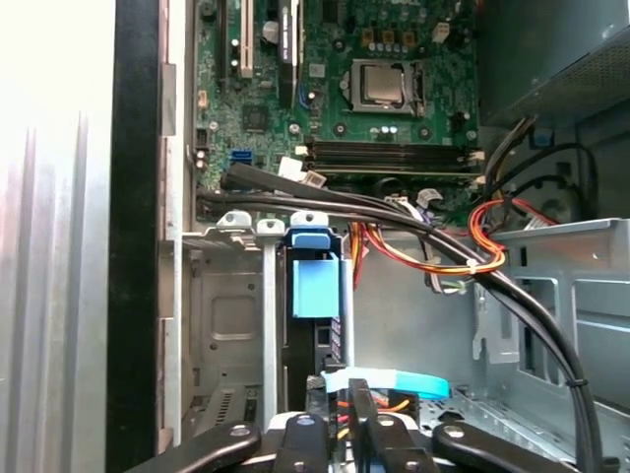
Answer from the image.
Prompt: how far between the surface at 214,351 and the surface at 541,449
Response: 23.6 cm

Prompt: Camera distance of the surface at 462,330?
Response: 34.9 cm

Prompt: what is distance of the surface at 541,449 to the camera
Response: 22.2 cm

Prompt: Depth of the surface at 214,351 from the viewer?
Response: 31.7 cm

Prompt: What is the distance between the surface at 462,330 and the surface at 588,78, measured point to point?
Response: 21.8 cm

